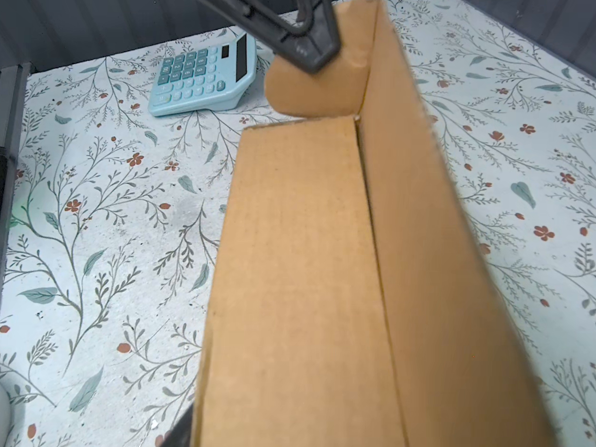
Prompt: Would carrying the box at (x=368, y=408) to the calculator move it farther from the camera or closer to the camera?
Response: Farther.

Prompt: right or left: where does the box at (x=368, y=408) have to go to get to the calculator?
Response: Left.

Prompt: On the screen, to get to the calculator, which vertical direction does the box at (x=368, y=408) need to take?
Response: Up.

